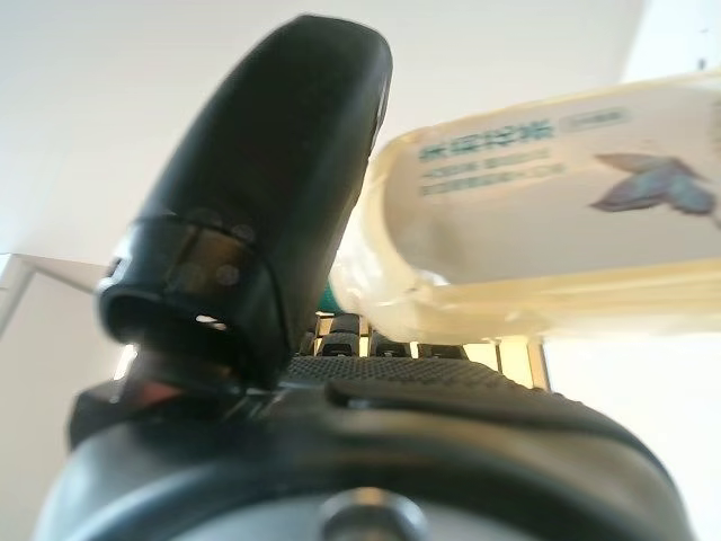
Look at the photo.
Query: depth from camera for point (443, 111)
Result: 24.9 cm
